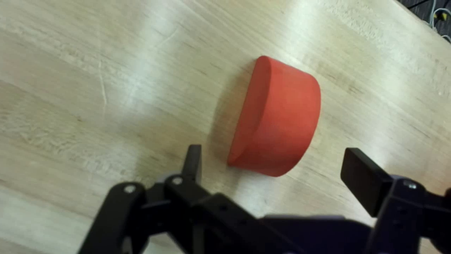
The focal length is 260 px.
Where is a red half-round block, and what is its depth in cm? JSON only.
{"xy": [276, 116], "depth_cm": 15.0}
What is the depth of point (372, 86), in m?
0.223
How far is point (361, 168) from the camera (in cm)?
13.9
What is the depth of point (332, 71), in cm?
21.3
